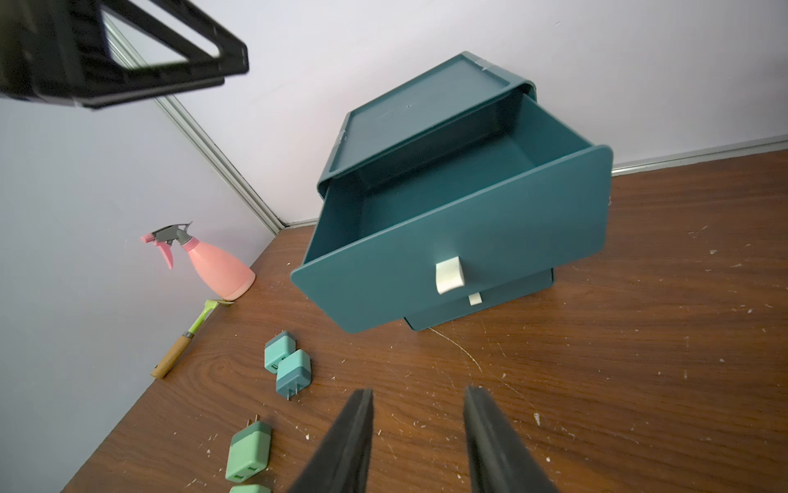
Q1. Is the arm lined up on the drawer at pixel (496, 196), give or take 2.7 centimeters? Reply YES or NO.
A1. NO

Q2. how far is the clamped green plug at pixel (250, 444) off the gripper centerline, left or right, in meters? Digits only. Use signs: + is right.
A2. -0.187

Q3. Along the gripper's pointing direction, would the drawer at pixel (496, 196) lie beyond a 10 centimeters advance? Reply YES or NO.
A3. NO

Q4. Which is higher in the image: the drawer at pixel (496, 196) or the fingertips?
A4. the drawer at pixel (496, 196)

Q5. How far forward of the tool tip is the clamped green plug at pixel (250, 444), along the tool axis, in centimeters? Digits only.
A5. 13.5

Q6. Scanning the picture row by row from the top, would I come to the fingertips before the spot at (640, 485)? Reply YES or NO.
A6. YES

